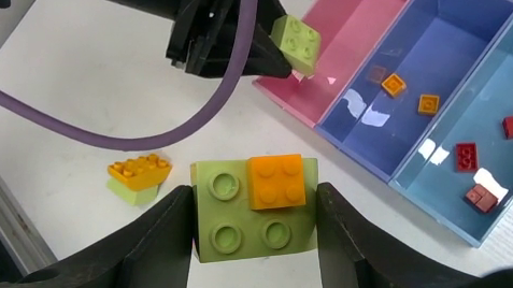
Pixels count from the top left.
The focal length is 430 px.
Assuming identical actual sizes, which would cover fewer pixels: the yellow lego at (274, 175) or the lime green brick at (296, 39)?
Answer:
the lime green brick
Zoomed in at the top of this image and scrolling down, which of the yellow lego at (274, 175) or the lime green brick at (296, 39) comes into view first?
Answer:
the lime green brick
